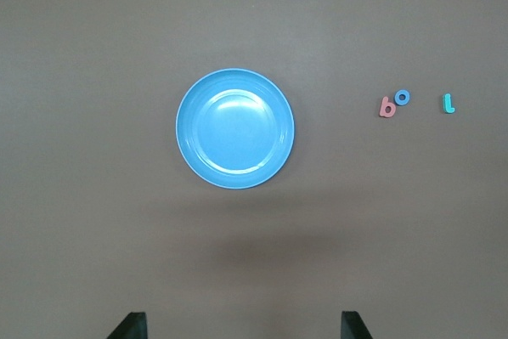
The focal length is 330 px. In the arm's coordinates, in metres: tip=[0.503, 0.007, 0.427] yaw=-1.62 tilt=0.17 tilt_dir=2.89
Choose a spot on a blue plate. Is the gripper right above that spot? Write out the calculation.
Blue plate: pixel (235, 127)
Where the gripper would land: (268, 168)
Error right in the picture: about -0.055 m
Error up in the picture: about 0.070 m
Picture right, in the arm's axes = (cos(yaw), sin(yaw)) = (cos(-1.62), sin(-1.62)) = (-0.049, -0.999)
Picture up, in the arm's axes = (-sin(yaw), cos(yaw)) = (0.999, -0.049)
Move = error right * picture right + error up * picture up = -0.055 * (-0.049, -0.999) + 0.070 * (0.999, -0.049) = (0.073, 0.052) m
Goal = tip + move = (0.503, 0.007) + (0.073, 0.052) = (0.576, 0.059) m
Length of the move = sqrt(0.073^2 + 0.052^2) = 0.090 m
Lined up (within 0.02 m)? 0.090 >= 0.02, so no
